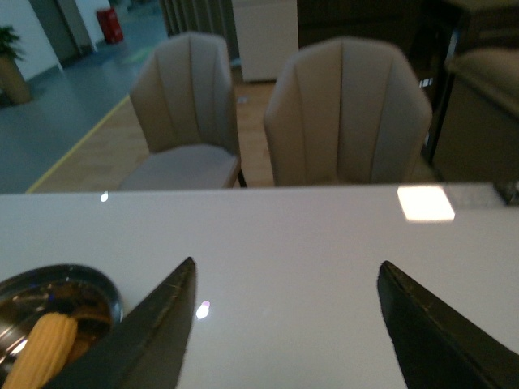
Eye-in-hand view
(1) would 4.2in of forward travel leave the gripper short of the corn located at 42,358
(yes/no)
Solution: yes
(2) In the image from the wrist camera, what shift lines the gripper up on the corn located at 42,358, in inches? Round it. Tell me briefly.
Solution: Just 11in left and 11in down.
